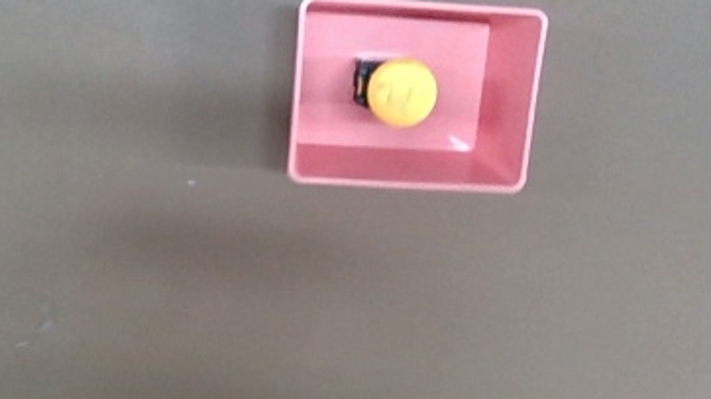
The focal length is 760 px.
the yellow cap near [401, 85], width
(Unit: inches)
1.5 in
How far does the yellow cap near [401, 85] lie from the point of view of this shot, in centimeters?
42.5 cm
